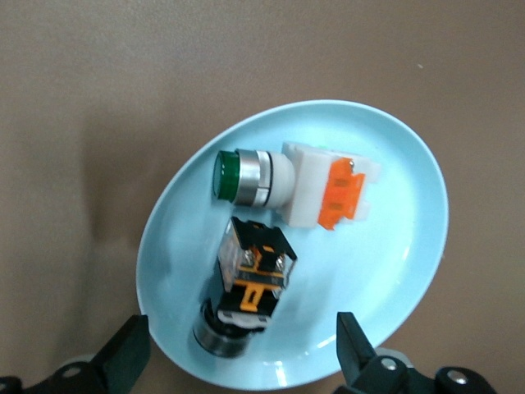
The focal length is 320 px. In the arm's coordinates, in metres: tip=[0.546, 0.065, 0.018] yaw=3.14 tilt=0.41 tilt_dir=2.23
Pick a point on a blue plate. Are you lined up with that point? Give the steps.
Blue plate: at (372, 267)
Going straight down, the gripper lands at: (245, 320)
Offset right in the picture ~ 0.093 m
Offset up in the picture ~ -0.005 m (measured in the arm's xy plane; from this camera angle, the point appears above the landing spot)
Picture right, in the arm's axes = (cos(yaw), sin(yaw)) = (cos(3.14), sin(3.14)) = (-1.000, 0.002)
Picture up, in the arm's axes = (-sin(yaw), cos(yaw)) = (-0.002, -1.000)
Move = offset right * picture right + offset up * picture up = 0.093 * (-1.000, 0.002) + (-0.005) * (-0.002, -1.000) = (-0.093, 0.005) m
New position = tip + move = (0.546, 0.065) + (-0.093, 0.005) = (0.453, 0.070) m
Distance to move = sqrt((-0.093)**2 + 0.005**2) = 0.093 m
Lined up (within 0.02 m)? 0.093 >= 0.02, so no
